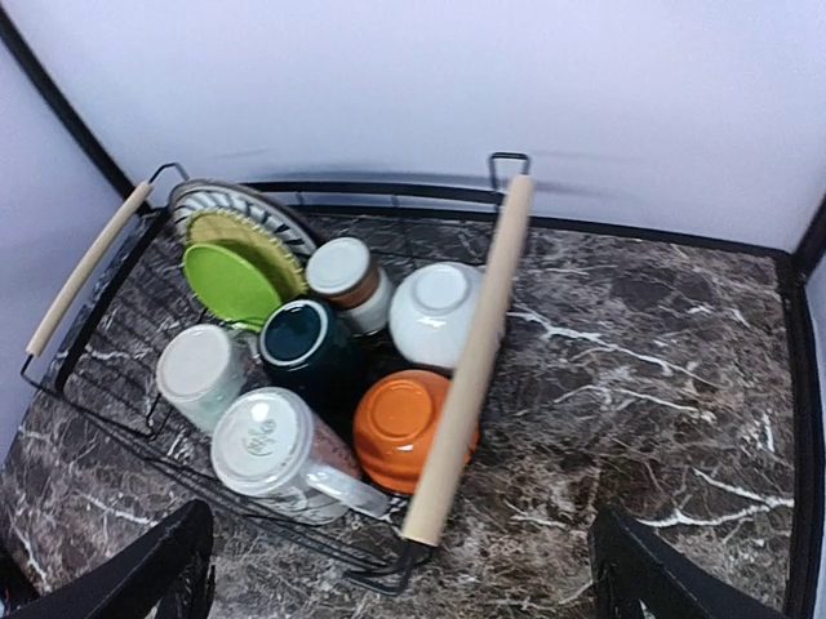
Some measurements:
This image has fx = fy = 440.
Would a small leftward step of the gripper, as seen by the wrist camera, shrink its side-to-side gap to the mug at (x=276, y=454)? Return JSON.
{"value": "yes"}

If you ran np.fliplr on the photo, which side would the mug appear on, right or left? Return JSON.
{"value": "right"}

